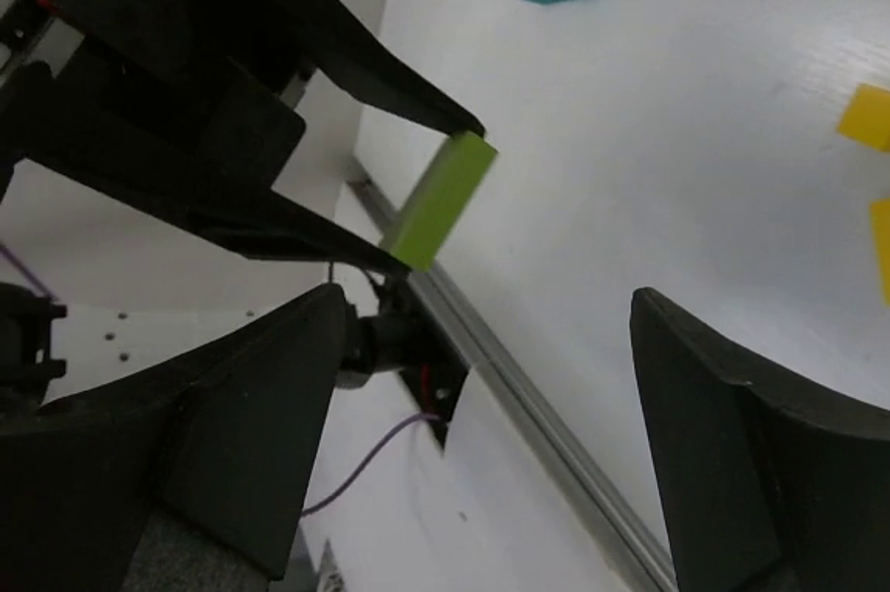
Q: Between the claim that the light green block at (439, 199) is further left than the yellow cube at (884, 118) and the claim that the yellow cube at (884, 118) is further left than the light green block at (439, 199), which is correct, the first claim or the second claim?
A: the first claim
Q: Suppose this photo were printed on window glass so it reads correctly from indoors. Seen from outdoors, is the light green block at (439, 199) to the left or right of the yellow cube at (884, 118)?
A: right
